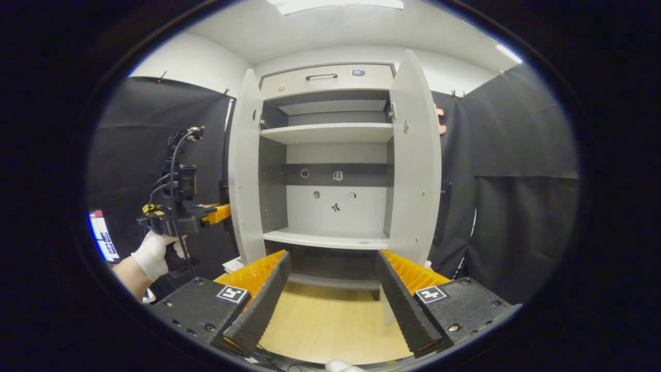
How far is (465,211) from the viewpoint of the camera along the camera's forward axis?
2.989ft

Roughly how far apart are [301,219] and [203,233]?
73.7 centimetres

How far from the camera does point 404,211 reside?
0.39m

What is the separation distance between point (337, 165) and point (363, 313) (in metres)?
0.81

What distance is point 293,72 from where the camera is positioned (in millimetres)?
488

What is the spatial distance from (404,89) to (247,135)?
0.47 metres

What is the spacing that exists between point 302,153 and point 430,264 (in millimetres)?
1037

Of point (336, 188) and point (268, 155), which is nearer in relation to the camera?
point (268, 155)

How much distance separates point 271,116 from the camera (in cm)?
61.5

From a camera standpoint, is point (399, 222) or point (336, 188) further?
point (336, 188)

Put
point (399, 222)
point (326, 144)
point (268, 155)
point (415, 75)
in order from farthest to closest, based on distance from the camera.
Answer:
point (326, 144)
point (268, 155)
point (399, 222)
point (415, 75)

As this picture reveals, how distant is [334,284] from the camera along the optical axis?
1.930 ft

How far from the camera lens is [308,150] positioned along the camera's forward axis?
2.771 ft

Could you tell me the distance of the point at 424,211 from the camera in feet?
0.85

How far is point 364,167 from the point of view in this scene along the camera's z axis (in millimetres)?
817

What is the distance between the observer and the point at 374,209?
835 mm

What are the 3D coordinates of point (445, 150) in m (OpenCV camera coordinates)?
(0.799, -0.316, 0.926)

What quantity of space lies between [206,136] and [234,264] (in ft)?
3.08

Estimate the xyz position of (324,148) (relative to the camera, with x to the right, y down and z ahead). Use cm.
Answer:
(-3.7, -24.2, 83.0)

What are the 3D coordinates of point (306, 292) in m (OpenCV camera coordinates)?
(-0.123, 0.565, 0.655)

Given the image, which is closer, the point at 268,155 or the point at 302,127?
the point at 302,127

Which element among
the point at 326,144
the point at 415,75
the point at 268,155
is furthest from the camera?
the point at 326,144

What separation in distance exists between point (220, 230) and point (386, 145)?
1243 millimetres
